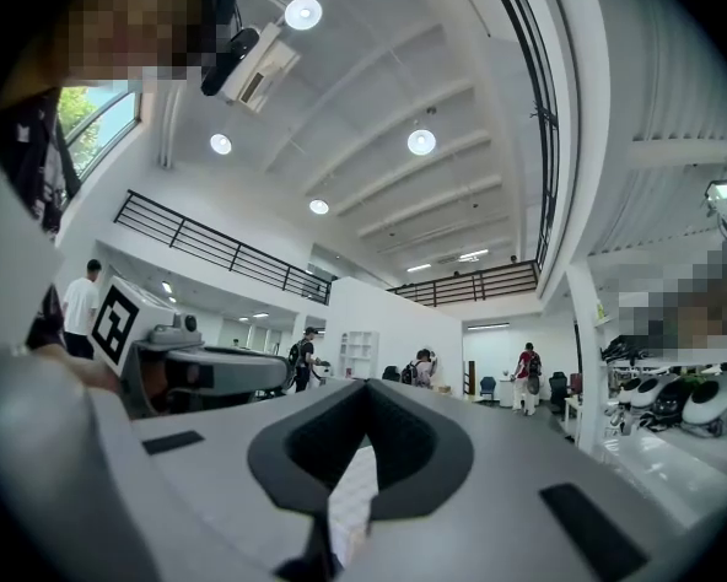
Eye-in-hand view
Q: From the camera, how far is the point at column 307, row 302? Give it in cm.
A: Somewhere near 533.6 centimetres.
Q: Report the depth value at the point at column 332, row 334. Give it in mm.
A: The camera is 5194 millimetres from the point at column 332, row 334.
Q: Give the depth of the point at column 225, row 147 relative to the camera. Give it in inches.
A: It's roughly 116.1 inches from the lens.
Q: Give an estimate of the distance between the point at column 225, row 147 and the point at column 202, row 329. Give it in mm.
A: Around 5246 millimetres, point to point.
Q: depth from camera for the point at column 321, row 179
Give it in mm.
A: That's 4955 millimetres.
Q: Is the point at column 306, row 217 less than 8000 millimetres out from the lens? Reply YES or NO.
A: YES.
